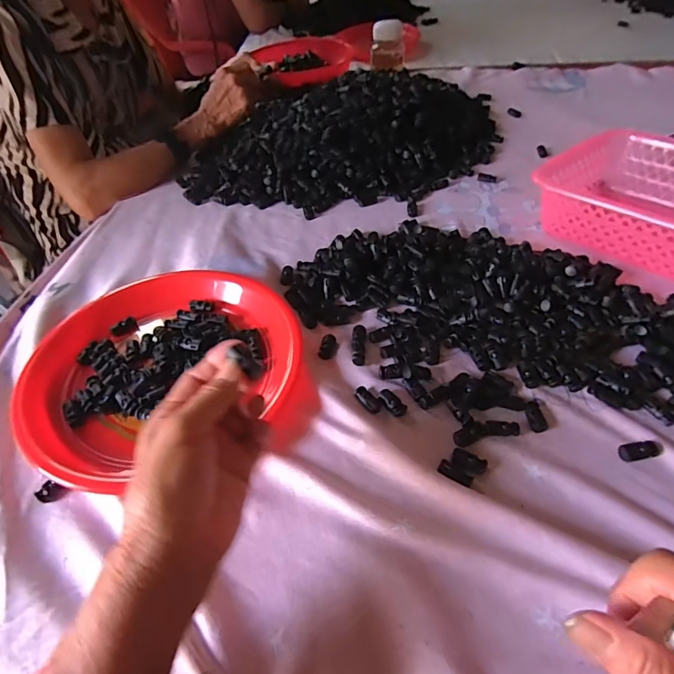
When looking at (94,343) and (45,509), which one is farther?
(94,343)

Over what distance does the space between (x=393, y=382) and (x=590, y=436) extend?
0.170 m

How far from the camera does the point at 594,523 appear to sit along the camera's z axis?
0.319 meters

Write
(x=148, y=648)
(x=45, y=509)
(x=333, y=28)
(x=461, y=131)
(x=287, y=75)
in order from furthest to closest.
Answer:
(x=333, y=28), (x=287, y=75), (x=461, y=131), (x=45, y=509), (x=148, y=648)

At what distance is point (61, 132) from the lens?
24.12 inches

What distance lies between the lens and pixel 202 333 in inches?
17.34

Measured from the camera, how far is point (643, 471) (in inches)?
13.52

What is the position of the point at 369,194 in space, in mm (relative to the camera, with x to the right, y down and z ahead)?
(47, -208, 644)

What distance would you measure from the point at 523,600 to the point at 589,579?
0.044 metres

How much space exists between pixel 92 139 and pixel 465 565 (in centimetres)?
82.6

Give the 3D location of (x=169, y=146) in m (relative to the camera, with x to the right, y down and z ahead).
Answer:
(-0.265, -0.301, 0.688)

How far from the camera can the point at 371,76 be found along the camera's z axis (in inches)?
27.59

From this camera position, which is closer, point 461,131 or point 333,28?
point 461,131

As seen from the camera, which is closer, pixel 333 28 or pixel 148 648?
pixel 148 648

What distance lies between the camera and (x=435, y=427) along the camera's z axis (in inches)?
14.82

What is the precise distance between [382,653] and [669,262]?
466mm

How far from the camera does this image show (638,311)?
1.456 feet

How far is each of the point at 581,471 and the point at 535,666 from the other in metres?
0.145

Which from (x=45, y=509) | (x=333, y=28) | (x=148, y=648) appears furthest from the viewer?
(x=333, y=28)

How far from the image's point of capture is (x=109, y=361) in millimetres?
423

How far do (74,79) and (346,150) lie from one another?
454 millimetres

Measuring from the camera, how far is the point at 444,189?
64.9 centimetres

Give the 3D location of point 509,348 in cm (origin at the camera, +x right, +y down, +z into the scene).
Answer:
(16.9, 1.1, 43.0)
